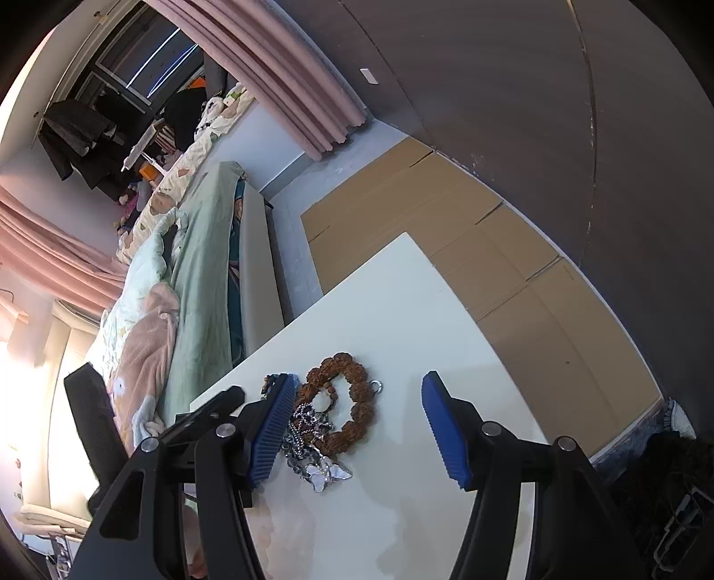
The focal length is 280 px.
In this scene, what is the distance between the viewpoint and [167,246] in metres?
0.818

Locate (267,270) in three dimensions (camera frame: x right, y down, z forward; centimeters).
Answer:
(-34.3, -13.4, 100.6)

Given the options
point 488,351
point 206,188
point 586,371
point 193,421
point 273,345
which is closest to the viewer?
point 193,421

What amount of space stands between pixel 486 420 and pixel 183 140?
2.042 meters

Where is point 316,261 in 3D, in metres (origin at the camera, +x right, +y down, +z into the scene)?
(-0.164, -0.182, 1.108)

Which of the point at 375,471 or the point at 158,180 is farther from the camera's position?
the point at 158,180

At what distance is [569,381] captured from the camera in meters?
0.458

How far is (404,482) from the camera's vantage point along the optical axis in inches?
7.20

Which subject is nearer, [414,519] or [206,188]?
[414,519]

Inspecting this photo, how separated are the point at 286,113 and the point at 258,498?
155.3 centimetres

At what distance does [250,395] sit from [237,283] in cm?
59.3

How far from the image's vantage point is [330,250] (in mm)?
1086

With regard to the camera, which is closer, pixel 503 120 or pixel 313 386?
pixel 313 386

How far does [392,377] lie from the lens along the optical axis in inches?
9.05

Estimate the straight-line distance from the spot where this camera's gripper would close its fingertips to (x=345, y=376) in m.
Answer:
0.113

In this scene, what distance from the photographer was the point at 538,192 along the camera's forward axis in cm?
52.6

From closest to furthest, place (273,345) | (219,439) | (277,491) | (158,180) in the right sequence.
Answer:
(219,439) → (277,491) → (273,345) → (158,180)

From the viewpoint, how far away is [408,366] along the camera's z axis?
0.225 m

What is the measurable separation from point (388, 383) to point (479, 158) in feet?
2.577

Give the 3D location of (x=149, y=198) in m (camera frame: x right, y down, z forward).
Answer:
(-1.717, -0.889, 1.658)

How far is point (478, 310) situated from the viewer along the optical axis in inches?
25.95

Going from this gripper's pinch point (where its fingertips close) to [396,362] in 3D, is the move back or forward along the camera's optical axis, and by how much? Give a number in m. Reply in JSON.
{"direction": "forward", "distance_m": 0.104}

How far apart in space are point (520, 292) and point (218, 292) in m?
0.799

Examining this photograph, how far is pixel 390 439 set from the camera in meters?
0.207

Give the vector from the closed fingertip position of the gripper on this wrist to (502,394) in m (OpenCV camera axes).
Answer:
(0.104, 0.028, 0.041)

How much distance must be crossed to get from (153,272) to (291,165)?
3.793 feet

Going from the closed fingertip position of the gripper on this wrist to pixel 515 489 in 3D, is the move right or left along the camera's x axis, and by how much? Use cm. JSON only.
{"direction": "right", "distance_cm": 4.0}
